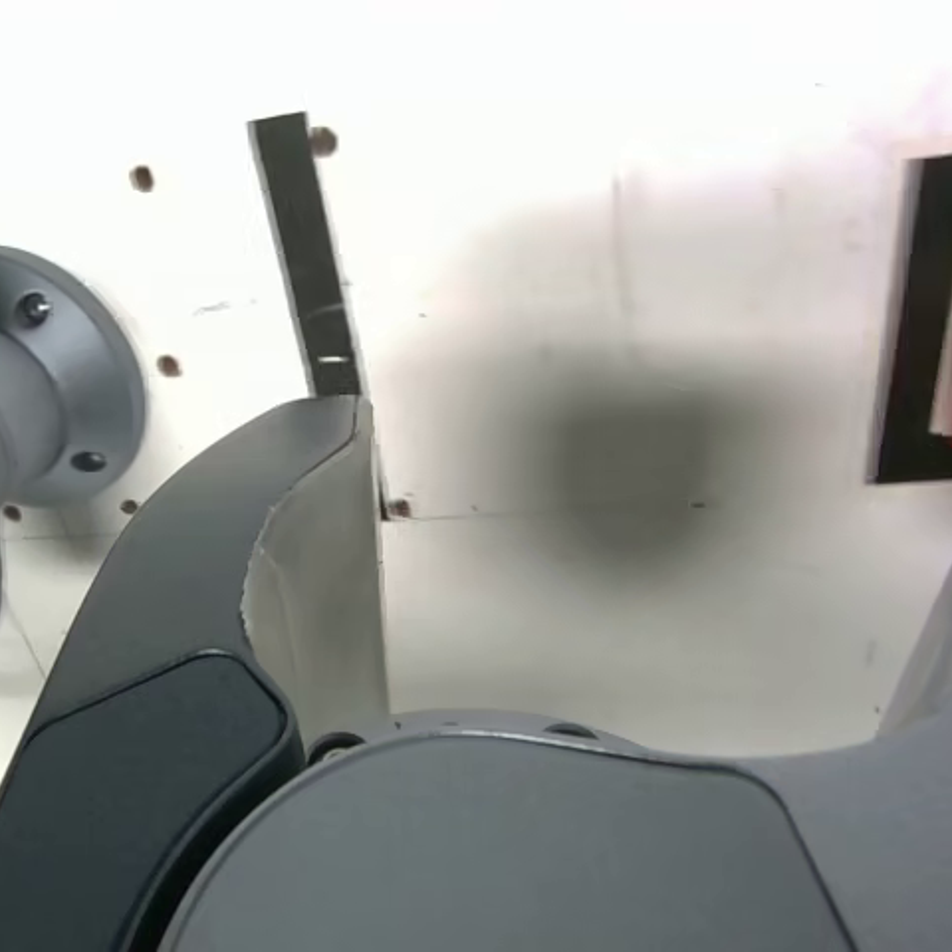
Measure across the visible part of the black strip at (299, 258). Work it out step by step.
True span ≈ 1.9 cm
Endpoints: (279, 263), (334, 251)
Span in pixels = sqrt((334 - 279)^2 + (263 - 251)^2) = 56 px
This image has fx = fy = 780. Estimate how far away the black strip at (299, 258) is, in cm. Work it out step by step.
Depth = focal length * true span / span in pixels = 780 * 1.9 / 56 = 26.5 cm
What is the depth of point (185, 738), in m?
0.067
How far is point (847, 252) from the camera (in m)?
0.232
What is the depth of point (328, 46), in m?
0.230
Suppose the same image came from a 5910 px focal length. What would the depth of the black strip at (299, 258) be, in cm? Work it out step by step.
Depth = focal length * true span / span in pixels = 5910 * 1.9 / 56 = 200.5 cm
